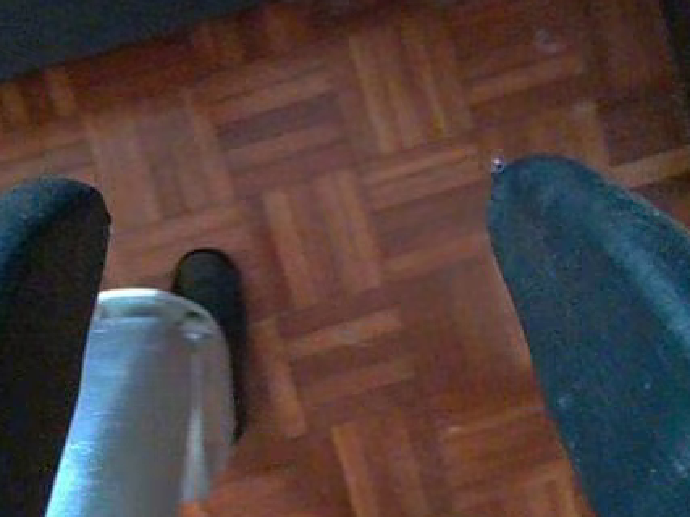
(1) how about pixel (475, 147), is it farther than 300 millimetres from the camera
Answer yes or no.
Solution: Yes.
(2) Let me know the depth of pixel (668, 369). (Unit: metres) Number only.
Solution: 0.062
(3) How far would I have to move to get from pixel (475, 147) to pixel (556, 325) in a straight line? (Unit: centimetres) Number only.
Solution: 60.8
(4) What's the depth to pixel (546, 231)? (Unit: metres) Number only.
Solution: 0.083
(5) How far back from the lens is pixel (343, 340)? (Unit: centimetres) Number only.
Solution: 66.8
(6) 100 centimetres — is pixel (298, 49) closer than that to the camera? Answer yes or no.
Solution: Yes.
